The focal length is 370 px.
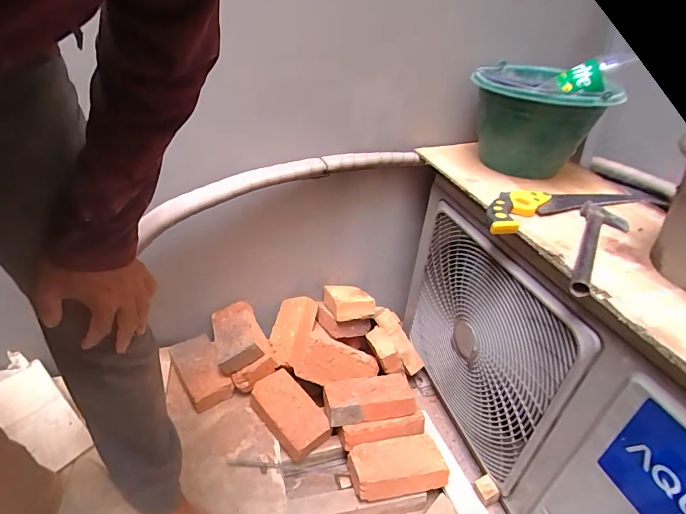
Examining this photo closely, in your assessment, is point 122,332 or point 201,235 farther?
point 201,235

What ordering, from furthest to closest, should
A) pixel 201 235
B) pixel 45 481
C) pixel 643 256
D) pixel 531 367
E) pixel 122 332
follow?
pixel 201 235
pixel 45 481
pixel 531 367
pixel 643 256
pixel 122 332

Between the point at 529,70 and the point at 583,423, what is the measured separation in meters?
0.68

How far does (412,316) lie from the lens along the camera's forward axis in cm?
103.6

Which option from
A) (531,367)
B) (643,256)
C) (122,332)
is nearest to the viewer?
(122,332)

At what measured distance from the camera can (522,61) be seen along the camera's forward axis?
74.1 centimetres

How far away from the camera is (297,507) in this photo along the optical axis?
69.5cm

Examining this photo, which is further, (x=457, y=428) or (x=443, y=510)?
(x=457, y=428)

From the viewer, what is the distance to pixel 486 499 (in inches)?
29.78

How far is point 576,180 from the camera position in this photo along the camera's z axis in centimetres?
72.0

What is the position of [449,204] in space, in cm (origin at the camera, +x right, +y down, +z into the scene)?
(22.9, -11.3, 80.1)

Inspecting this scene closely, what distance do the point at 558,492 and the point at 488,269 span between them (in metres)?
0.38

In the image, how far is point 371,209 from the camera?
2.942 ft

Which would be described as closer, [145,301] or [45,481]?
[145,301]

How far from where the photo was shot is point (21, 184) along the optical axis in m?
0.39

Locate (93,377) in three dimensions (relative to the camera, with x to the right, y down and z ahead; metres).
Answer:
(-0.335, 0.162, 0.502)

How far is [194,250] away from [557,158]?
808mm

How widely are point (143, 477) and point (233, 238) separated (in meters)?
0.53

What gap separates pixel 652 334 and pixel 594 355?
0.247ft

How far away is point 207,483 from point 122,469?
0.21 metres

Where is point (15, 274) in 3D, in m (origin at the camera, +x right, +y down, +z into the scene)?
(-0.354, 0.019, 0.405)

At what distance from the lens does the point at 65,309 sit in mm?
422

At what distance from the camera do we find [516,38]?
751 millimetres
